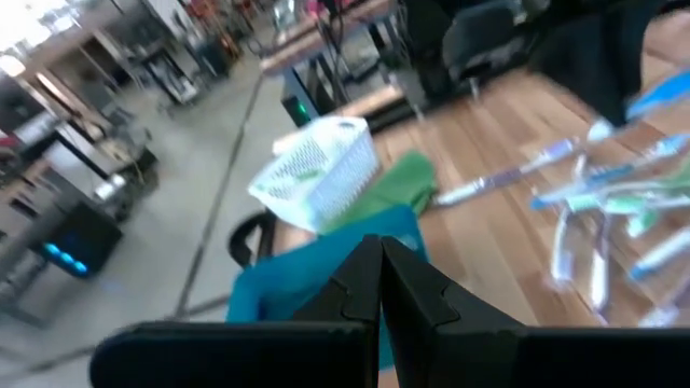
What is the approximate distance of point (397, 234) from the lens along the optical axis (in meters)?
0.432

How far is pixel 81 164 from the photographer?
4017mm

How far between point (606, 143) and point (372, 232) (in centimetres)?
30.5

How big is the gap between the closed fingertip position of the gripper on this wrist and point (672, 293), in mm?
318

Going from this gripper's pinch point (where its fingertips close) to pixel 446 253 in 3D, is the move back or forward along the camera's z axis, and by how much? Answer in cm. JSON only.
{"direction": "forward", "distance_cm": 31.1}

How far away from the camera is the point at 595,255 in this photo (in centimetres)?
33.2

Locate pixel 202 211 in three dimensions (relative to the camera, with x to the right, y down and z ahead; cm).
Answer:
(-127.8, 13.0, 306.8)

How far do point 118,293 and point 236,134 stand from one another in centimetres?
208.5

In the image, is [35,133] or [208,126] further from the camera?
[208,126]

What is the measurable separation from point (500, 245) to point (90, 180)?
4.875 metres

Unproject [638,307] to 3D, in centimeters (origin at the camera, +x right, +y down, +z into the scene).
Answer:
(24.5, 9.3, 29.0)

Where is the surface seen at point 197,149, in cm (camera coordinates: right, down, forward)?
(-186.8, -59.7, 435.2)

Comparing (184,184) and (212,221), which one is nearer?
(212,221)

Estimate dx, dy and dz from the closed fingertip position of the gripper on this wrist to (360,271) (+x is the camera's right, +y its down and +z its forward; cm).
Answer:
(-0.7, -0.2, -3.0)

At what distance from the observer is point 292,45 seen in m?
1.715

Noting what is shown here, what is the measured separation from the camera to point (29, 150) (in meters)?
3.188

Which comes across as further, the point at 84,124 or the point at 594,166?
the point at 84,124

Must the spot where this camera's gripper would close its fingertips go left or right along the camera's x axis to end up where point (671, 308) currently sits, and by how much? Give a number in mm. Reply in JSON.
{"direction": "right", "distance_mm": 247}

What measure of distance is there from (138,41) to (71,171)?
2287 mm

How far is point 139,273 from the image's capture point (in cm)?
279.4

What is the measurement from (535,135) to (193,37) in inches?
235.89

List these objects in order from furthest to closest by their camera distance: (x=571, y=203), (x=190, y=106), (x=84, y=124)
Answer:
(x=190, y=106)
(x=84, y=124)
(x=571, y=203)

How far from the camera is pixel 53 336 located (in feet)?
8.934

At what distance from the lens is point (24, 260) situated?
3198 millimetres

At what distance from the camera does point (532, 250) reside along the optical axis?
1.218 feet

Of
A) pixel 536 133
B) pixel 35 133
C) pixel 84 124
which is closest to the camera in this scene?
pixel 536 133

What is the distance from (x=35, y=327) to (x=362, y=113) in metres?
3.748
